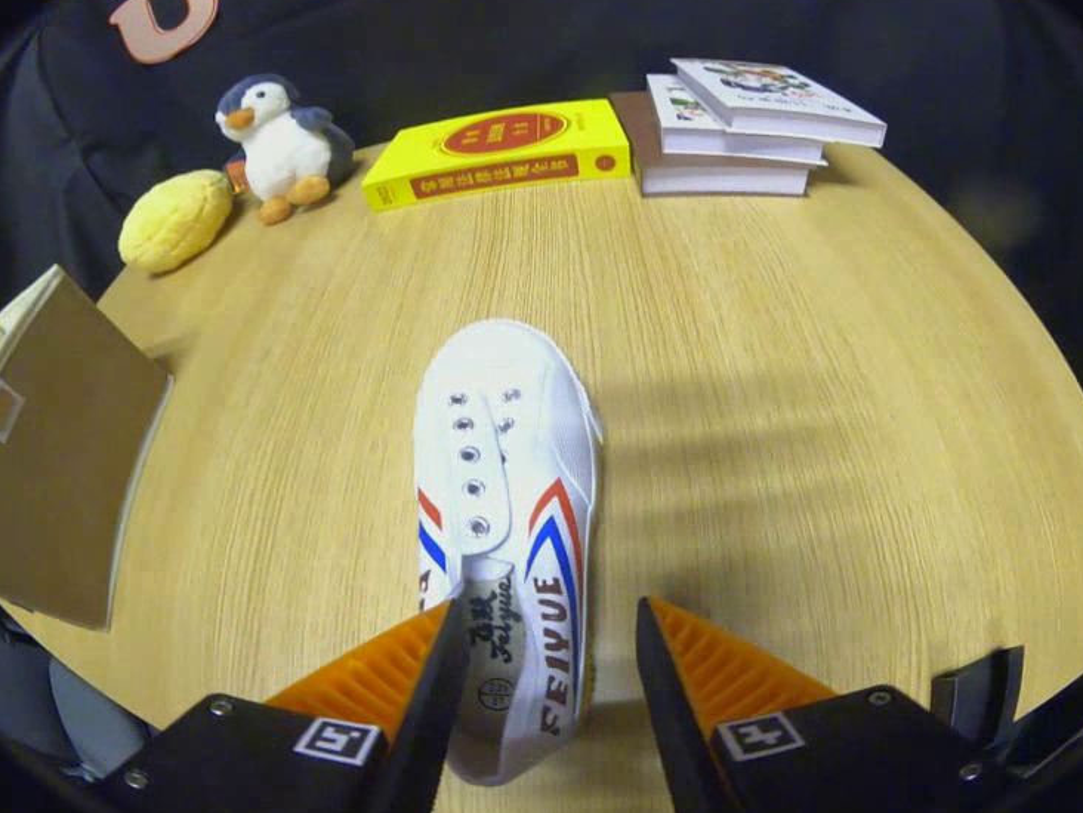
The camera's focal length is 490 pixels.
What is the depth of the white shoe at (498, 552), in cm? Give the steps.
Physical size ≈ 6.4 cm
Edge pixels: (417, 555), (589, 549)
Size in pixels = √((589 − 417)² + (555 − 549)²) = 172 px
Distance = focal length × physical size ÷ size in pixels = 490 × 6.4 ÷ 172 = 18.2 cm
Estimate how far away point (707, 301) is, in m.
0.303
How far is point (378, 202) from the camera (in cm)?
42.5
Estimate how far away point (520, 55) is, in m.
0.504
